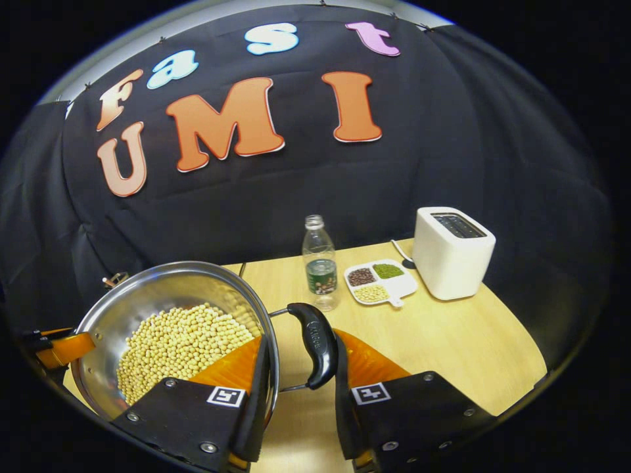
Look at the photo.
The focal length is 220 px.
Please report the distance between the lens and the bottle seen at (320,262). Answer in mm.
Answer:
362
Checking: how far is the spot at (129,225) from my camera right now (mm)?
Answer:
563
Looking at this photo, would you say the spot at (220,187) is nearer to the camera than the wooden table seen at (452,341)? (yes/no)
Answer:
No.
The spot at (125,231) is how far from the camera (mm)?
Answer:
569
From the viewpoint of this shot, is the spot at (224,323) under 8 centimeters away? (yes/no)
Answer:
No.
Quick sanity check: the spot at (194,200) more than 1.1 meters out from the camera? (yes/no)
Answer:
No.
